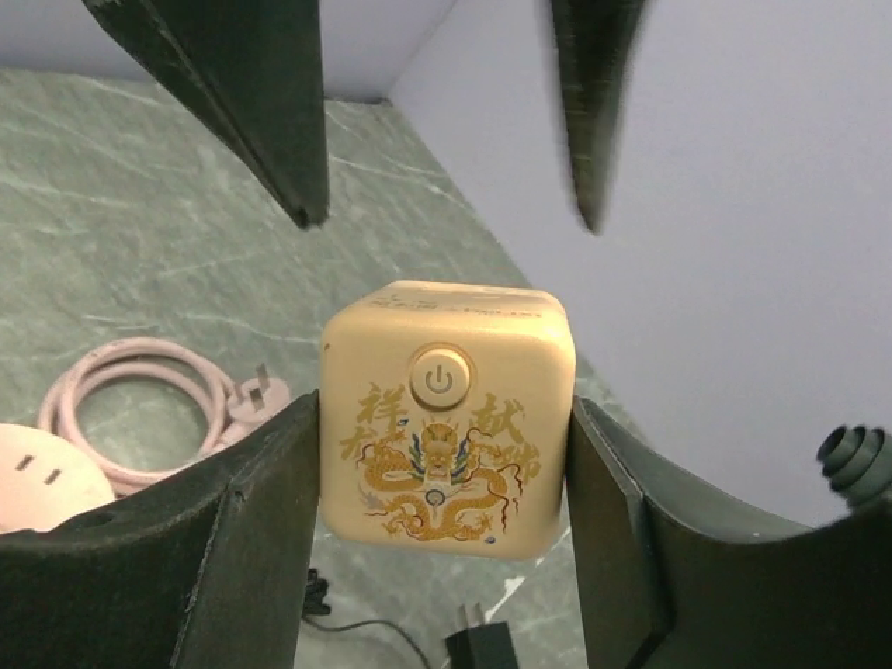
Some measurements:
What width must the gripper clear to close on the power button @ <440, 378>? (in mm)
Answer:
12 mm
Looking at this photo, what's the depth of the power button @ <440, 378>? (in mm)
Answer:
130 mm
